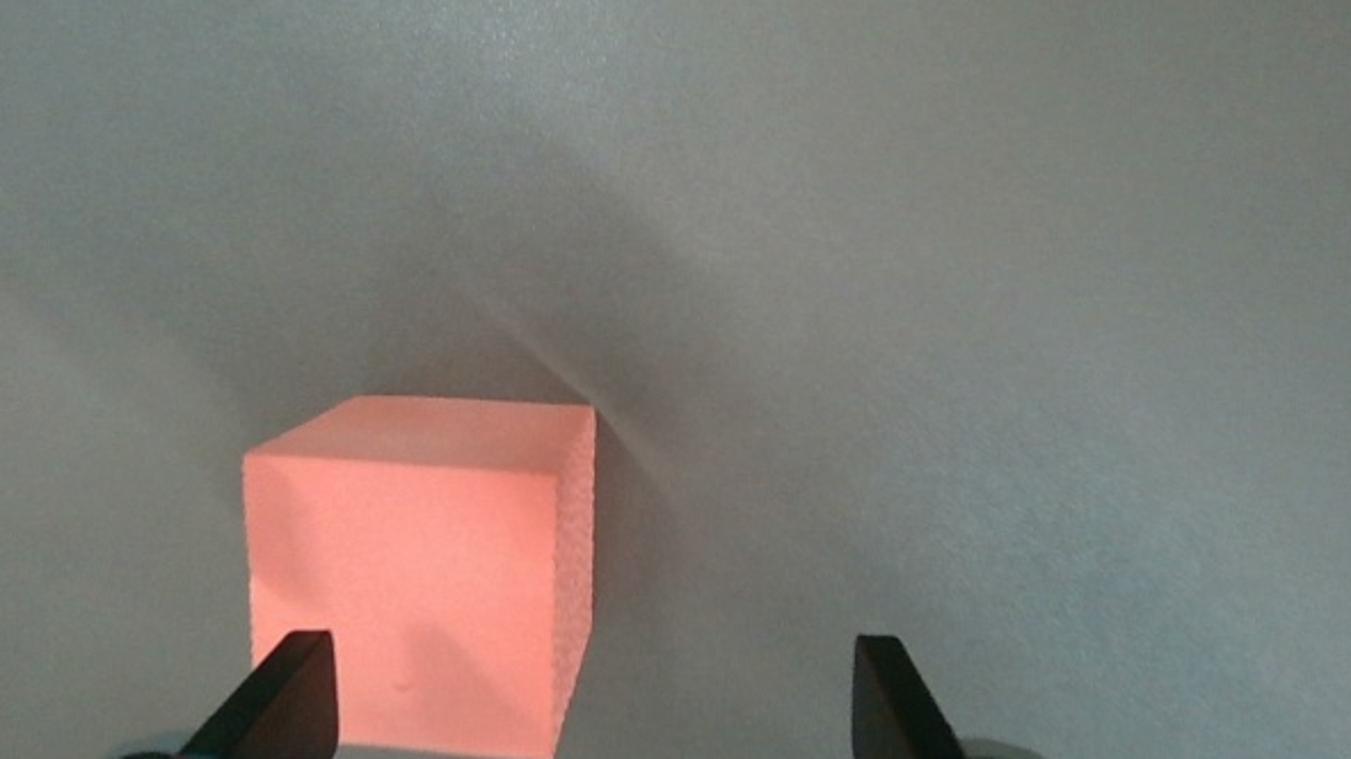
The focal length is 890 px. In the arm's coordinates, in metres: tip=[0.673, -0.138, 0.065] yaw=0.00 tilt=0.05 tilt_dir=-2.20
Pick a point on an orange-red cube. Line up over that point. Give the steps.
Orange-red cube: pixel (419, 581)
Where the gripper would land: (618, 551)
Gap right in the image ≈ -0.034 m
Gap up in the image ≈ 0.017 m (measured parallel to the ground, though from here the point appears below the landing spot)
Image right, in the arm's axes = (cos(yaw), sin(yaw)) = (cos(0.00), sin(0.00)) = (1.000, 0.000)
Image up, in the arm's axes = (-sin(yaw), cos(yaw)) = (0.000, 1.000)
Move = gap right × image right + gap up × image up = -0.034 × (1.000, 0.000) + 0.017 × (0.000, 1.000) = (-0.034, 0.017) m
Goal = tip + move = (0.673, -0.138) + (-0.034, 0.017) = (0.639, -0.121) m
Length of the move = √((-0.034)² + 0.017²) = 0.038 m
Lined up before the move (within 0.02 m)? 0.038 ≥ 0.02, so no
